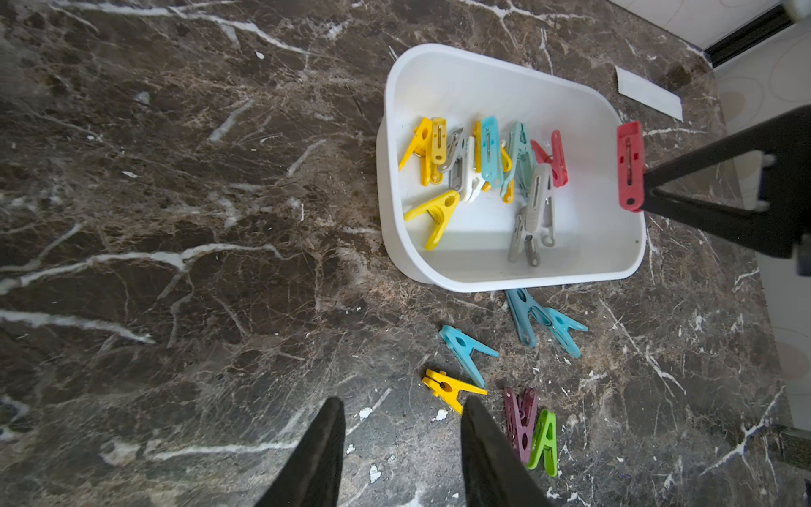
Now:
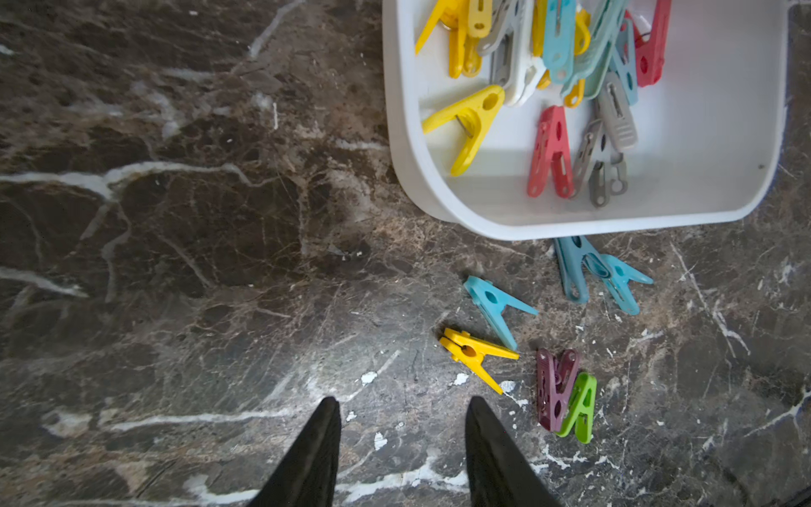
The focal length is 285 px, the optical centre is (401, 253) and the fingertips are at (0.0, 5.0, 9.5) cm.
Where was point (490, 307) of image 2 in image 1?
[461, 350]
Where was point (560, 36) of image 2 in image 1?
[491, 161]
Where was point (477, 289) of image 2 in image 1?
[449, 335]
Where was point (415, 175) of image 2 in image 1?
[399, 247]
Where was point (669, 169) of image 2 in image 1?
[583, 243]
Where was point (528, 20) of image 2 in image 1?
[471, 150]
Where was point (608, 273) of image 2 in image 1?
[550, 322]
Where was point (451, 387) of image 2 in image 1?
[434, 422]
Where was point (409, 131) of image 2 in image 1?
[395, 216]
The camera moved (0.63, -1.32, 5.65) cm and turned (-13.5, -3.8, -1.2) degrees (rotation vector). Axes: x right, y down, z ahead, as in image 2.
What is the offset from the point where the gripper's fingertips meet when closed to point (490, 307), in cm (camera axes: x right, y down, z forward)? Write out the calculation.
In image 1: (461, 350)
Lens distortion: small, but non-square pixels can throw off triangulation
Depth by eye: about 18.0 cm
Right of the camera: about 5.7 cm
Down from the camera: about 3.2 cm
From the fingertips = (right, down, depth) - fingertips = (5.7, 3.2, 18.0) - (0.0, 5.0, 9.5) = (5.7, -1.8, 8.5) cm
Is that point where the fingertips would close? no
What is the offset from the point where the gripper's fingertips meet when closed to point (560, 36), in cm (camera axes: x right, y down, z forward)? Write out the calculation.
In image 1: (491, 161)
Lens distortion: small, but non-square pixels can throw off triangulation
Depth by eye: about 15.5 cm
Right of the camera: about 8.7 cm
Down from the camera: about -11.1 cm
From the fingertips = (right, down, depth) - fingertips = (8.7, -11.1, 15.5) - (0.0, 5.0, 9.5) = (8.7, -16.1, 6.0) cm
Is that point where the fingertips would close? no
